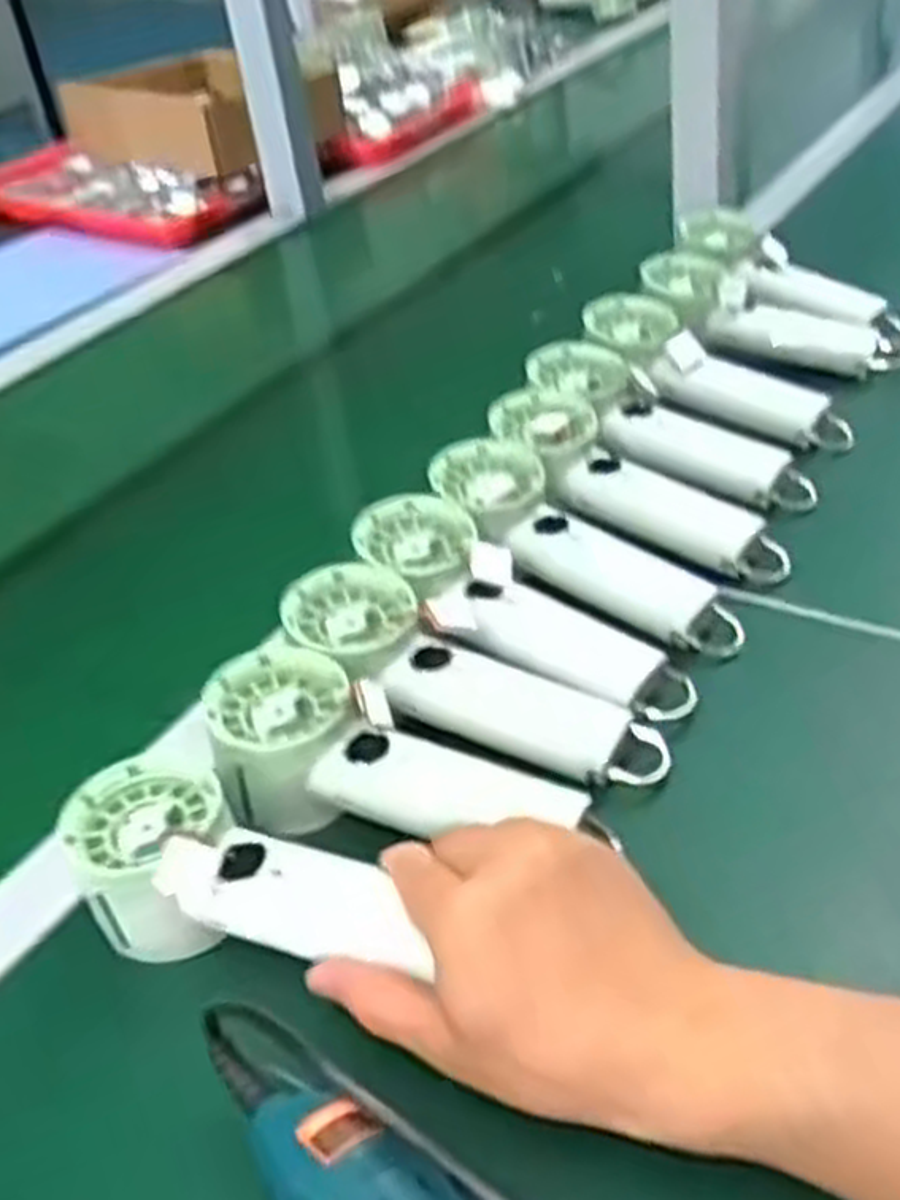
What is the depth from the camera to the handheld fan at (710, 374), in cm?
81.6
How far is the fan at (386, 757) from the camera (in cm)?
54.4
